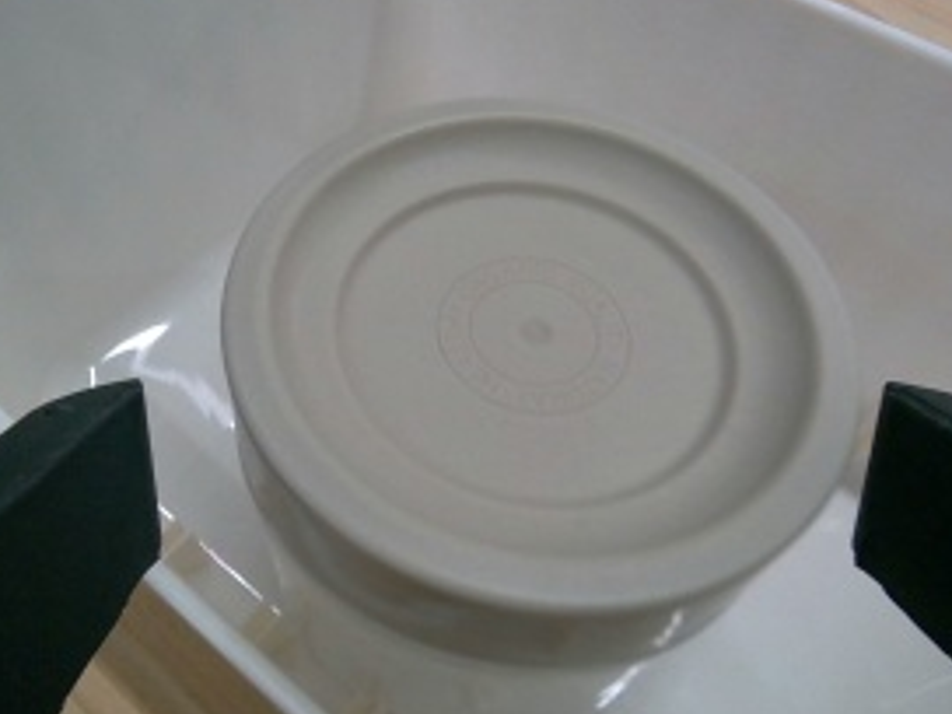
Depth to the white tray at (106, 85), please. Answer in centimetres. 15.4 centimetres
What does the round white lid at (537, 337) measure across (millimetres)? 76 millimetres
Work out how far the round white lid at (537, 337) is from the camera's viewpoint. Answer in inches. 3.9 inches
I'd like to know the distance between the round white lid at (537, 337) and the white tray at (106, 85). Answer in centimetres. 11.0 centimetres
